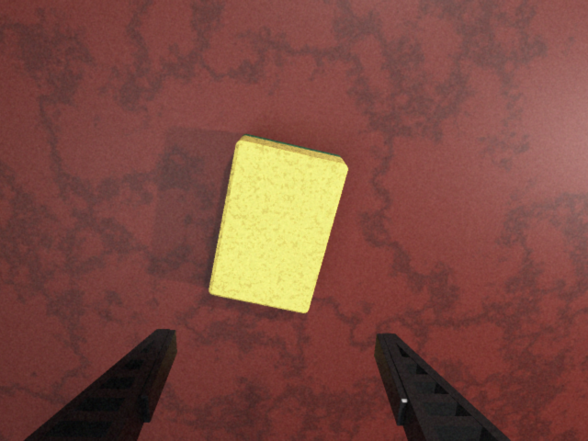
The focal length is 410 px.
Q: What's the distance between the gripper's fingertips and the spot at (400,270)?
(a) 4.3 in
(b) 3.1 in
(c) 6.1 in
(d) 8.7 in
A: c
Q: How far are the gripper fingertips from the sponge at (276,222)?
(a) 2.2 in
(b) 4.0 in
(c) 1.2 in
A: b
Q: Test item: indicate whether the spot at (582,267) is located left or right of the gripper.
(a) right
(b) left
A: a
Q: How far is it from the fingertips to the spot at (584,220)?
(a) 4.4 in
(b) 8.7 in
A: b
